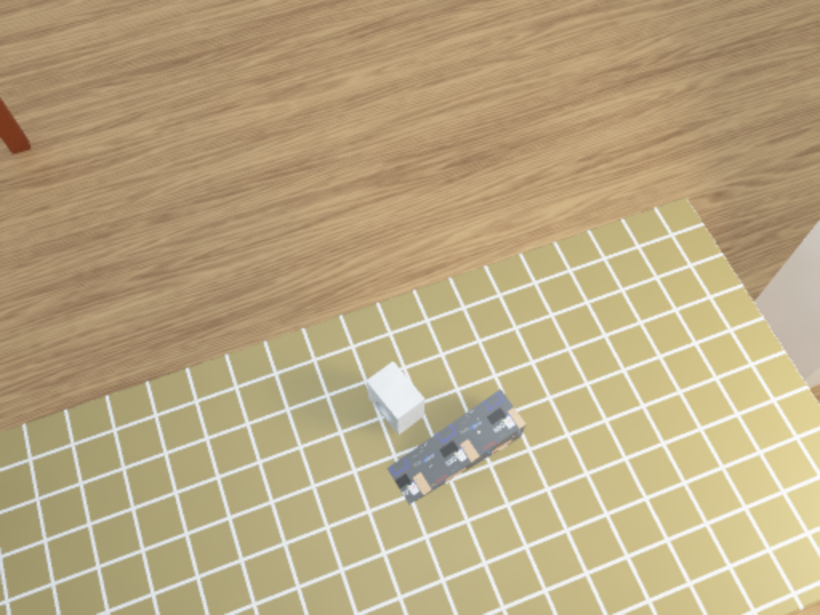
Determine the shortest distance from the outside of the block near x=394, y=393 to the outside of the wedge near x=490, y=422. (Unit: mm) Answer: about 29 millimeters
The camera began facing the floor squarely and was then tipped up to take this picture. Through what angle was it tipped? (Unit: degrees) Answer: about 27 deg
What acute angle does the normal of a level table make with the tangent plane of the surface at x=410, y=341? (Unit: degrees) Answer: about 90 deg
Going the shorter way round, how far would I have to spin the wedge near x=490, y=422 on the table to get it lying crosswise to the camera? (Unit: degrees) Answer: about 31 deg
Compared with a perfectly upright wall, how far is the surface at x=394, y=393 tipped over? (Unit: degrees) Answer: about 90 deg
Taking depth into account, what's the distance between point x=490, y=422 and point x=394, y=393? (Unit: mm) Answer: about 124 millimeters
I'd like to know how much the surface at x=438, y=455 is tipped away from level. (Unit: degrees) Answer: about 17 deg
